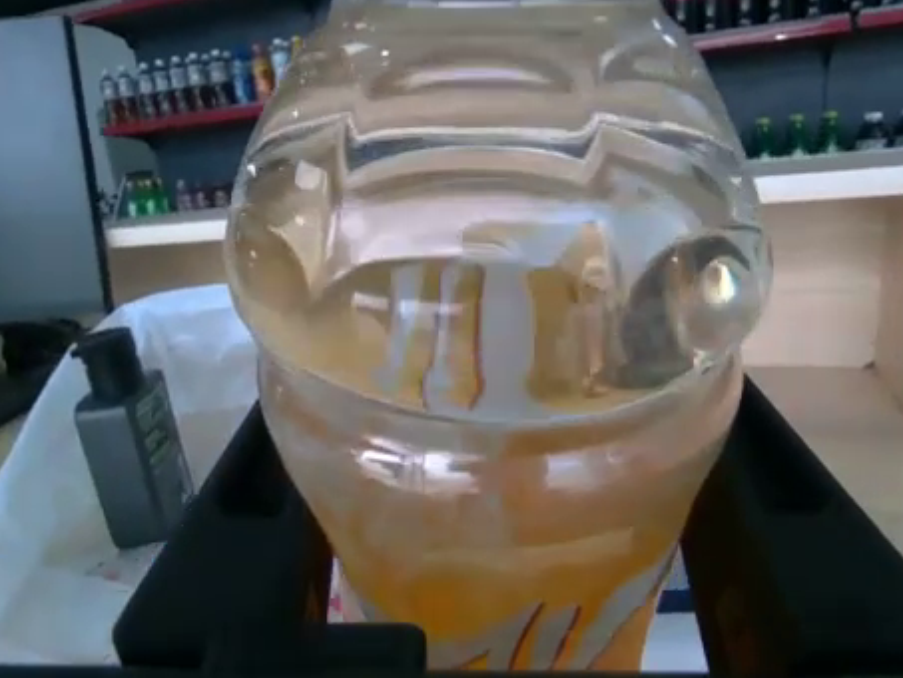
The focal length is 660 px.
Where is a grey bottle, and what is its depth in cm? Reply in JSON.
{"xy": [132, 447], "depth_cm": 39.9}
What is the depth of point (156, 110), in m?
1.953
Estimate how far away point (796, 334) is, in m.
0.552
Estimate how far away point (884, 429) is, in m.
0.432
